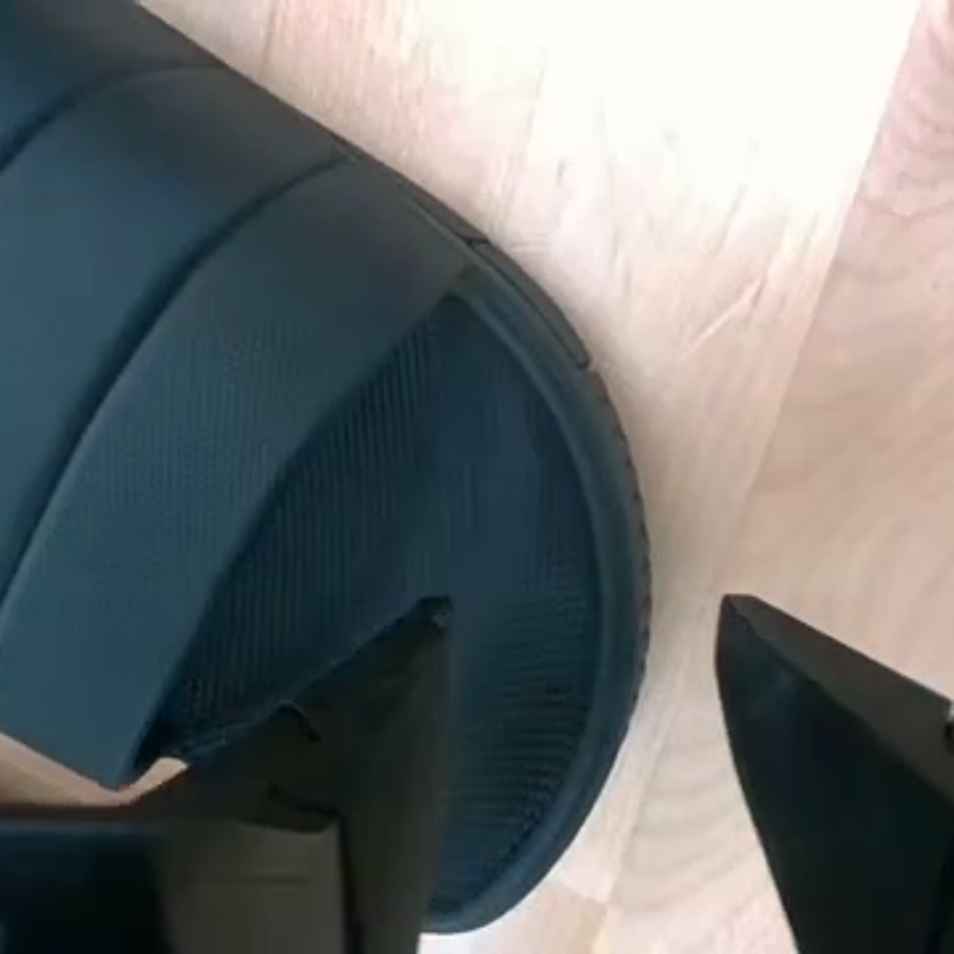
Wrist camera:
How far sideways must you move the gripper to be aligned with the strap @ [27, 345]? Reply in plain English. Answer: For the fingers to line up with the strap @ [27, 345], the hand should shift 6.0 centimeters to the left.
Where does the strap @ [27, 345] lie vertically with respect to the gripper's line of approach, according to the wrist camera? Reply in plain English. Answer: From the hand camera's perspective, the strap @ [27, 345] is offset from the gripper centerline by 3.8 centimeters up.
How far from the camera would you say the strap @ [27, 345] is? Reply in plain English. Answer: Measured from the camera, the strap @ [27, 345] is 9.2 centimeters away.
